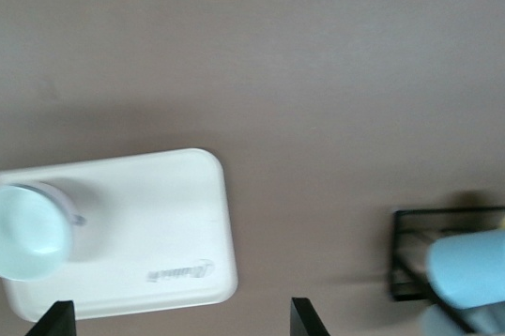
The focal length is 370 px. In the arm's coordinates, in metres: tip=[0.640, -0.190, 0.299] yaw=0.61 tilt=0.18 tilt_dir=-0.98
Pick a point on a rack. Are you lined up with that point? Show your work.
Rack: at (406, 253)
Where the gripper would land: (199, 153)
Gap right in the picture ~ 0.279 m
Gap up in the picture ~ -0.147 m
Picture right, in the arm's axes = (cos(yaw), sin(yaw)) = (cos(0.61), sin(0.61)) = (0.820, 0.573)
Picture up, in the arm's axes = (-sin(yaw), cos(yaw)) = (-0.573, 0.820)
Move = gap right * picture right + gap up * picture up = 0.279 * (0.820, 0.573) + (-0.147) * (-0.573, 0.820) = (0.313, 0.039) m
New position = tip + move = (0.640, -0.190) + (0.313, 0.039) = (0.953, -0.151) m
Distance to move = sqrt(0.313**2 + 0.039**2) = 0.315 m
Lined up (within 0.02 m)? 0.315 >= 0.02, so no
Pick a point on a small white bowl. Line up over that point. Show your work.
Small white bowl: at (18, 231)
Where the gripper would land: (199, 153)
Gap right in the picture ~ -0.238 m
Gap up in the picture ~ -0.095 m
Picture right, in the arm's axes = (cos(yaw), sin(yaw)) = (cos(0.61), sin(0.61)) = (0.820, 0.573)
Picture up, in the arm's axes = (-sin(yaw), cos(yaw)) = (-0.573, 0.820)
Move = gap right * picture right + gap up * picture up = -0.238 * (0.820, 0.573) + (-0.095) * (-0.573, 0.820) = (-0.141, -0.214) m
New position = tip + move = (0.640, -0.190) + (-0.141, -0.214) = (0.499, -0.404) m
Distance to move = sqrt((-0.141)**2 + (-0.214)**2) = 0.256 m
Lined up before the move (within 0.02 m)? 0.256 >= 0.02, so no
